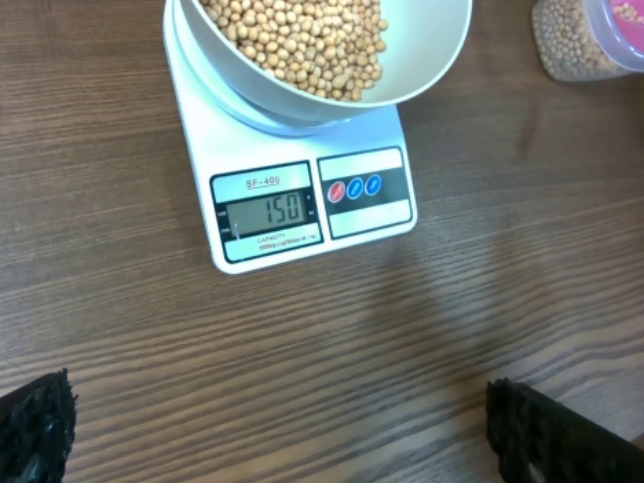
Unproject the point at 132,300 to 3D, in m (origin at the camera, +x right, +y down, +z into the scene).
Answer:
(-0.114, 0.035, 0.261)

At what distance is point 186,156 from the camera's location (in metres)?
0.284

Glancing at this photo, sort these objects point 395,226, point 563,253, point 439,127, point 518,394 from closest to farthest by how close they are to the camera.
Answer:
1. point 518,394
2. point 395,226
3. point 439,127
4. point 563,253

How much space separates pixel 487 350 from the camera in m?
0.358

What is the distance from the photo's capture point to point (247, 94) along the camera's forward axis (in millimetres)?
242

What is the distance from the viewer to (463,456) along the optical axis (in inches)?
13.28

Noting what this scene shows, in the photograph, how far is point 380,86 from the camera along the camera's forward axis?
0.937 ft

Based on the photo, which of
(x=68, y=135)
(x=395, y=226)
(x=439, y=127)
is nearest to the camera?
(x=68, y=135)

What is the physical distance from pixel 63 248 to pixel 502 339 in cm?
32.4

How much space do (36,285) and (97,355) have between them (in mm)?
52

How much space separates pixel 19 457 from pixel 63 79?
0.830ft

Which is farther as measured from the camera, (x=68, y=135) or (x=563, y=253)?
(x=563, y=253)

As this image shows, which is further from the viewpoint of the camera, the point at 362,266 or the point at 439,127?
the point at 439,127

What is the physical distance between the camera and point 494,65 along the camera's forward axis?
399 millimetres

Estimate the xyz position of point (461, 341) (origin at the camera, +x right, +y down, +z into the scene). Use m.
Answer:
(0.106, 0.077, 0.349)

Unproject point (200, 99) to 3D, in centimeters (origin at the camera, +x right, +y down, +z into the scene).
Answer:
(-7.4, -8.6, 26.8)

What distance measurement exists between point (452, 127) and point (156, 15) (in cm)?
23.8

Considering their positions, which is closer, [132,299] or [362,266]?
[132,299]

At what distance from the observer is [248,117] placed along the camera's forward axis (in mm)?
266

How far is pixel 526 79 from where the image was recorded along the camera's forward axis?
16.20 inches

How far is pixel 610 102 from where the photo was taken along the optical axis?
1.484ft

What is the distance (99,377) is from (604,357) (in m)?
0.409

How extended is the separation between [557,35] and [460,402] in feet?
1.041
